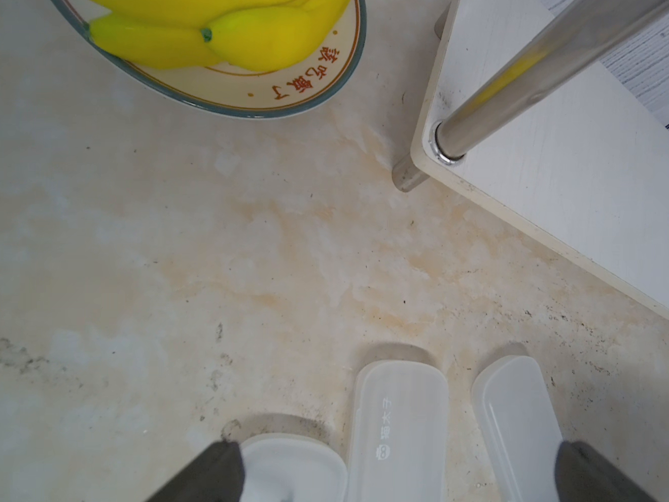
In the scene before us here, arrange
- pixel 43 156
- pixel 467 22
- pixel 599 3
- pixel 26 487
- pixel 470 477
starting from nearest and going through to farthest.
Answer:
pixel 599 3
pixel 26 487
pixel 43 156
pixel 470 477
pixel 467 22

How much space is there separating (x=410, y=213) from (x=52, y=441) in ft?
0.77

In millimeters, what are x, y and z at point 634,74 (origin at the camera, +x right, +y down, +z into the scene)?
(377, -208, 378)

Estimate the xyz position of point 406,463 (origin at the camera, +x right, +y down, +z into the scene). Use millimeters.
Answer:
(50, 135, 223)

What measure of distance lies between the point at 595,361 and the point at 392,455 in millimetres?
209

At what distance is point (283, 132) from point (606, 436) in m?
0.36

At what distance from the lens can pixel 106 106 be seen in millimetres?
220

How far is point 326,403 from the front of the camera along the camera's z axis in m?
0.22

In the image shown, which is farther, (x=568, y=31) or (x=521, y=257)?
(x=521, y=257)

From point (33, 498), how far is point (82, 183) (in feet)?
0.48

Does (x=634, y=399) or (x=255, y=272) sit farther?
(x=634, y=399)

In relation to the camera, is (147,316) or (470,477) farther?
(470,477)

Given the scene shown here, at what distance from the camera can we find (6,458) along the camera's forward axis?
187 millimetres

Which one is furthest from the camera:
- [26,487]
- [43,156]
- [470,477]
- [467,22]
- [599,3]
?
[467,22]

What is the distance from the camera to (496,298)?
0.26 metres

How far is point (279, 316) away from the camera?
22.2 cm

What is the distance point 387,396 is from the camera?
0.23m

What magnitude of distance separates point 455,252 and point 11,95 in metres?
0.28

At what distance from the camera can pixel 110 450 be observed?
0.19 m

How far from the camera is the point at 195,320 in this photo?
0.21 metres

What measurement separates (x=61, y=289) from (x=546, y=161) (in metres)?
0.32

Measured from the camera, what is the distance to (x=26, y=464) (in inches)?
7.37

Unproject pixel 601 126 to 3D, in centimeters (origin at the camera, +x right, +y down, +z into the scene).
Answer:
(24.2, -10.6, 27.6)
